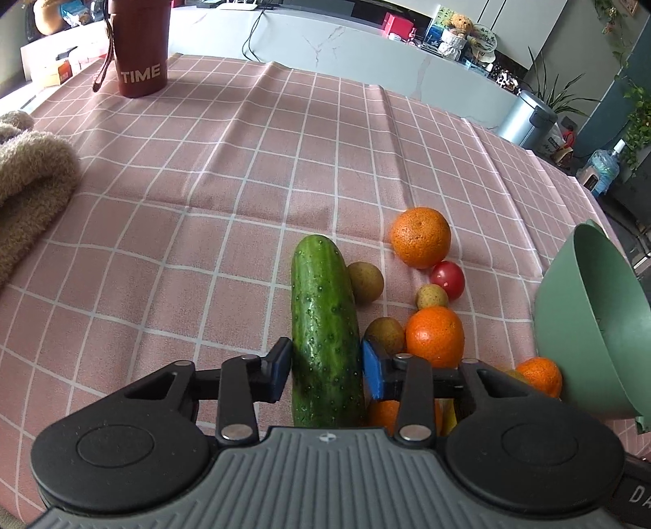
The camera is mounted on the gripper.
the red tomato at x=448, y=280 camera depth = 8.1 inches
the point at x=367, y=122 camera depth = 13.5 inches
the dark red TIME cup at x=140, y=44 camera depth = 8.9 inches
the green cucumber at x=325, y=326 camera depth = 5.8 inches
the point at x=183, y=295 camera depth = 6.8 inches
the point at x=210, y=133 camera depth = 10.4 inches
